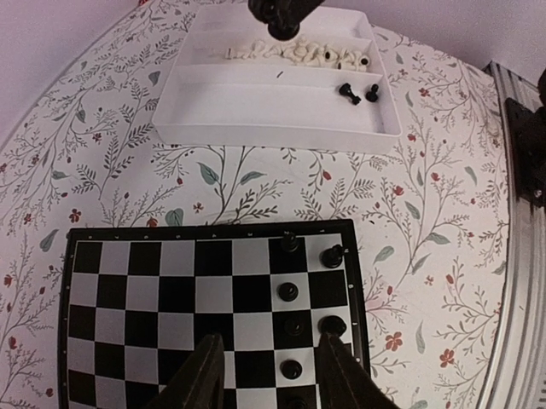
From the viewpoint of this photo, the spot at <171, 63> is 37.6cm away.
The depth of the spot at <449, 392> is 20.0cm.
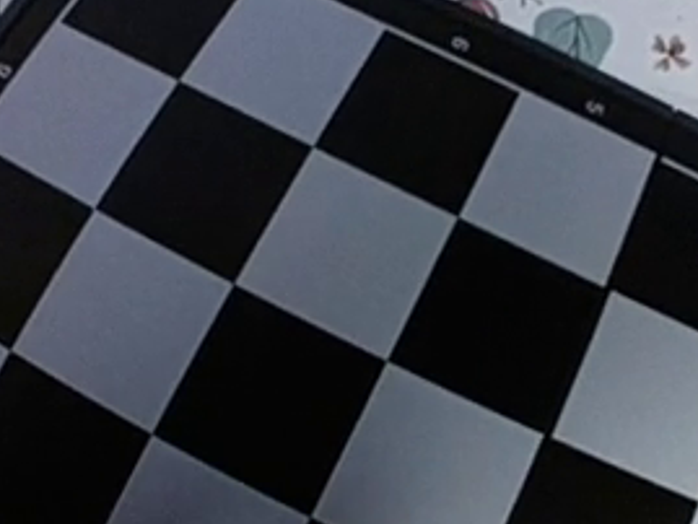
From the viewpoint of this photo, the spot at <574, 141> is 17.5cm away.
The depth of the spot at <208, 408> is 15.7cm.
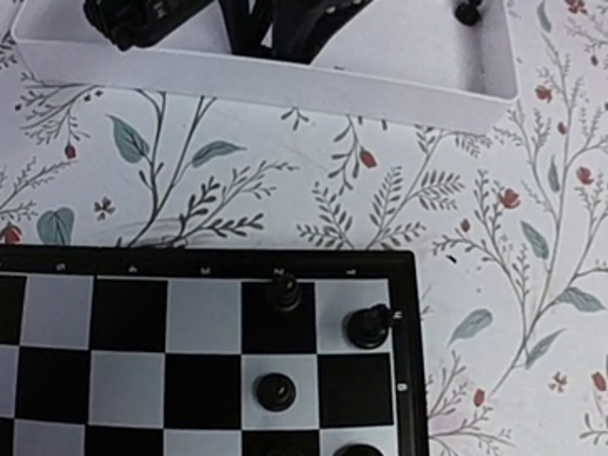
From the viewpoint of this photo, the spot at <228, 212> is 27.0cm away.
The depth of the spot at <172, 167> is 27.5cm.
